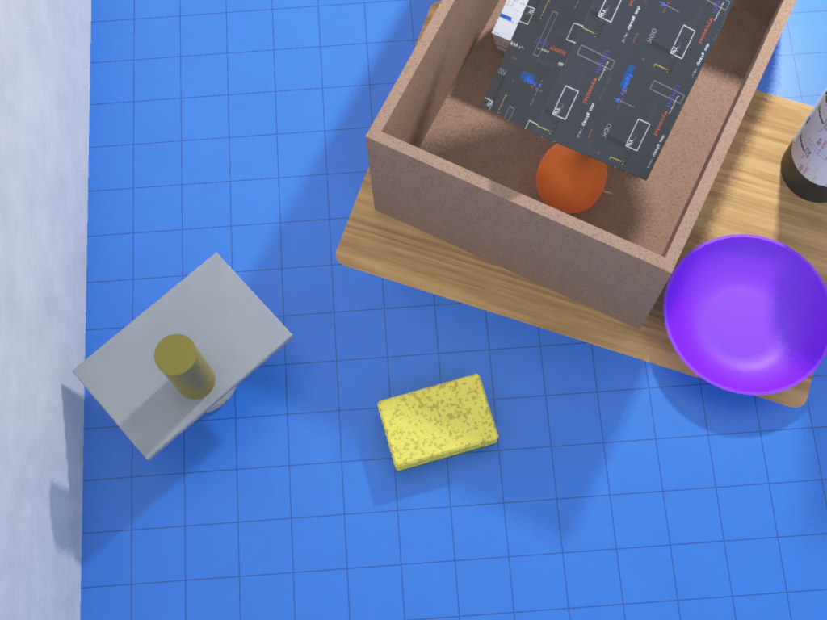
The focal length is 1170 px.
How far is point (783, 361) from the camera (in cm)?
115.4
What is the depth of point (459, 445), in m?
1.113
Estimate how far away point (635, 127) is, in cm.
105.5
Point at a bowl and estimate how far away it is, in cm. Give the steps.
Position in the image: (747, 314)
Edge pixels: (745, 234), (745, 393)
Apparent size = 393 - 234 = 159 px
Physical size: about 16.3 cm
Distance = focal length * physical size / apparent size = 1170 * 16.3 / 159 = 119.9 cm
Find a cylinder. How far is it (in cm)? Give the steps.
Position in the image: (184, 366)
Edge pixels: (169, 379), (201, 353)
Apparent size = sqrt((201 - 169)^2 + (379 - 353)^2) = 41 px
Physical size: about 3.5 cm
Distance = focal length * physical size / apparent size = 1170 * 3.5 / 41 = 99.9 cm
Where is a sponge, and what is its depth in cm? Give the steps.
Position in the image: (438, 422)
Edge pixels: (386, 437), (488, 408)
Apparent size = sqrt((488 - 386)^2 + (437 - 408)^2) = 106 px
Physical size: about 10.3 cm
Distance = focal length * physical size / apparent size = 1170 * 10.3 / 106 = 113.7 cm
